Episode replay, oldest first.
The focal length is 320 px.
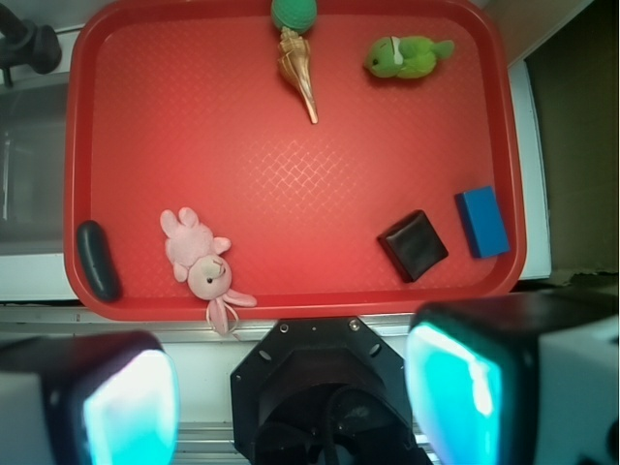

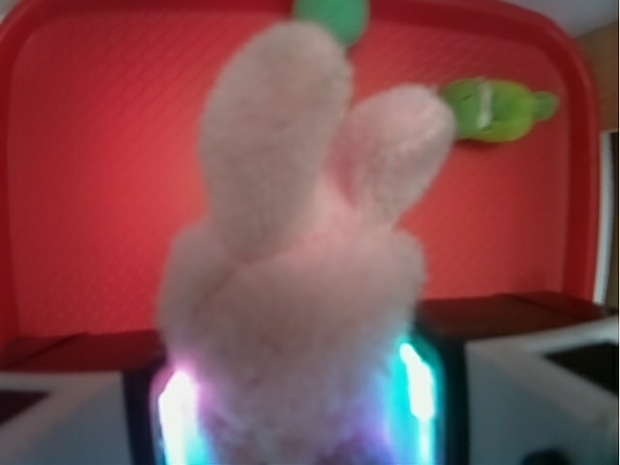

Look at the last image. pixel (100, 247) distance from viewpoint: 0.184 m
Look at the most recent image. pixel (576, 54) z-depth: 0.193 m
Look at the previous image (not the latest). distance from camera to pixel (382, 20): 0.292 m
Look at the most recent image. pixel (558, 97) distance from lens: 0.205 m
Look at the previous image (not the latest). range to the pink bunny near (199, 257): 0.252 m
